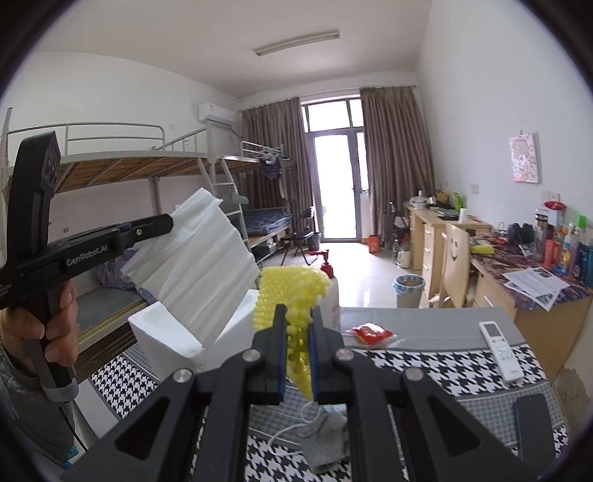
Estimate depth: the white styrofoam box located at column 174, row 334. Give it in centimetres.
about 23.8 centimetres
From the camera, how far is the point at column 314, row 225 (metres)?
about 3.571 metres
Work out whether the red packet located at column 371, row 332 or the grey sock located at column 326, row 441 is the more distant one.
the red packet
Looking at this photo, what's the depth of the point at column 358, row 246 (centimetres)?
about 357.6 centimetres
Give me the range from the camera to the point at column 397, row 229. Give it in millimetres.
about 2833 millimetres
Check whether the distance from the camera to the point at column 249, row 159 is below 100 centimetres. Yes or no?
no
